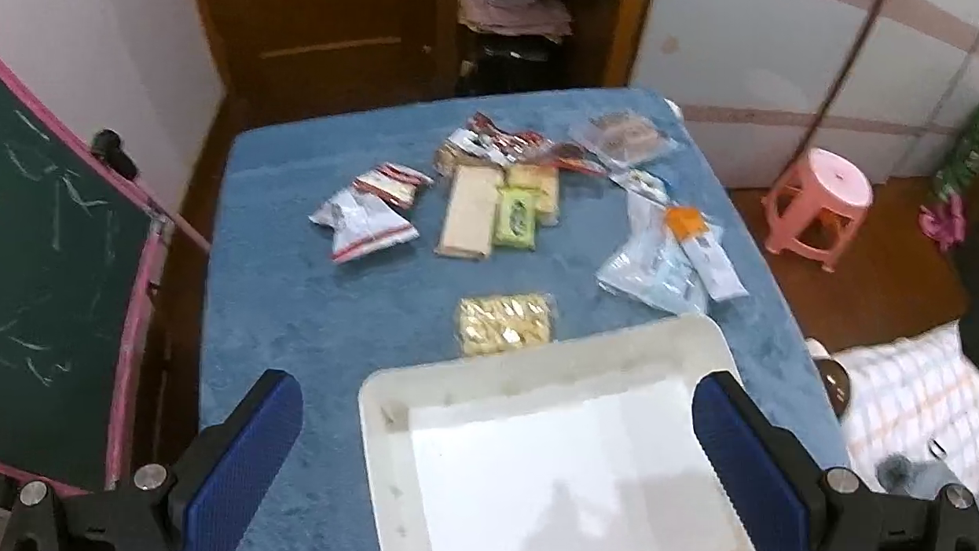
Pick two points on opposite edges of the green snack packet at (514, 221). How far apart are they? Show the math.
True size ≈ 6.5 cm
Edges: (513, 246), (517, 188)
Size in pixels = √((517 - 513)² + (246 - 188)²) = 58 px
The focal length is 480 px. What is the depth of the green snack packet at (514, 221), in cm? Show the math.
Distance from the camera = focal length × true size / size in pixels = 480 × 6.5 / 58 = 53.8 cm
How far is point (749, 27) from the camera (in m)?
0.993
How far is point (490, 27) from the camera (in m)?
1.208
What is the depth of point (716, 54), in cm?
106.4
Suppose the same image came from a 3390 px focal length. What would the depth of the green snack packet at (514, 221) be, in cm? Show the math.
Distance from the camera = focal length × true size / size in pixels = 3390 × 6.5 / 58 = 379.9 cm
